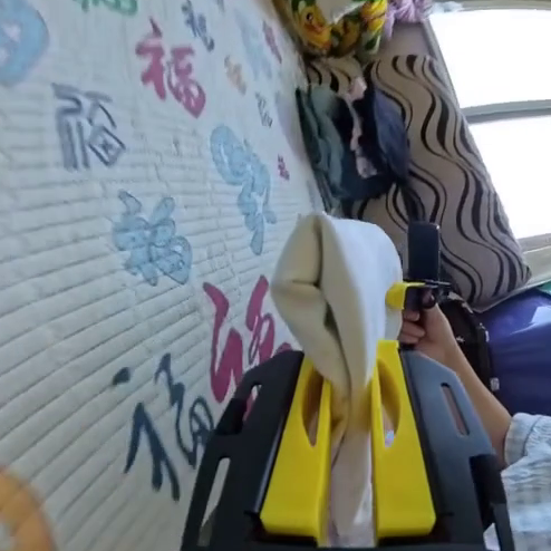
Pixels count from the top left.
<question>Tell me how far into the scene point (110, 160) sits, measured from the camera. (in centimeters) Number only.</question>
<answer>30.2</answer>
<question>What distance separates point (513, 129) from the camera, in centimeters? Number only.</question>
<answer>165.6</answer>
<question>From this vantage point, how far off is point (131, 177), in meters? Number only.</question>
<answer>0.326</answer>
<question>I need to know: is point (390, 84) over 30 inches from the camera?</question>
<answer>yes</answer>
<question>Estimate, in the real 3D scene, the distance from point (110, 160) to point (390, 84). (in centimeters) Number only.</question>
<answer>149.4</answer>
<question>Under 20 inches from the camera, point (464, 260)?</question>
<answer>no</answer>
